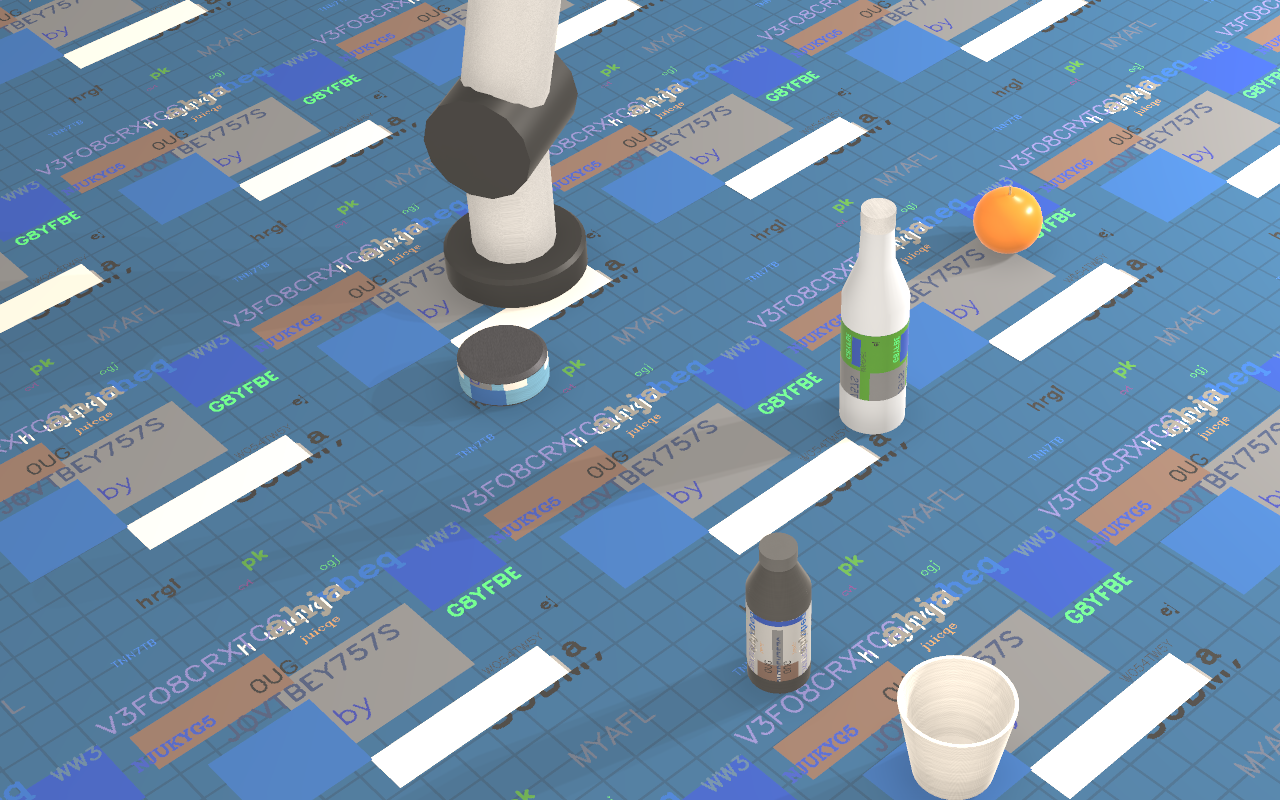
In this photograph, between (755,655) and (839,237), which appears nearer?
(755,655)

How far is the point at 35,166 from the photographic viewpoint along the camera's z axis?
93.30 inches

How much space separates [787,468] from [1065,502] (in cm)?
24.5

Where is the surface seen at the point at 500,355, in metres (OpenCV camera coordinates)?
(-0.130, -0.041, 2.040)

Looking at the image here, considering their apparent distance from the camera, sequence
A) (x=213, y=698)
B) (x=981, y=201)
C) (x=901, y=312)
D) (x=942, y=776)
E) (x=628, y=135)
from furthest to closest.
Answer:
(x=628, y=135), (x=981, y=201), (x=901, y=312), (x=213, y=698), (x=942, y=776)

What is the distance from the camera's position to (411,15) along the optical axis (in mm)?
2569

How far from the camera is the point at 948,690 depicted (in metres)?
1.69

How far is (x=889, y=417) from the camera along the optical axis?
77.88 inches

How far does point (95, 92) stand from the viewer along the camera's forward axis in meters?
2.48

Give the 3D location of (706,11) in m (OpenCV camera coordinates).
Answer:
(0.077, -0.450, 2.546)

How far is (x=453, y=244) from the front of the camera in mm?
2172

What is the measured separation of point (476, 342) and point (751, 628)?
1.540 ft

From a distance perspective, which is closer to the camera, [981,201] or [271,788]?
[271,788]

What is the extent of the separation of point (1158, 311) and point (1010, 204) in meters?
0.18

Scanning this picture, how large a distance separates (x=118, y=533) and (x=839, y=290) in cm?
72.4

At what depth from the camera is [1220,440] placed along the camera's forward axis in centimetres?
196.0

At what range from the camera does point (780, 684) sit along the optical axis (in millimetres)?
1754
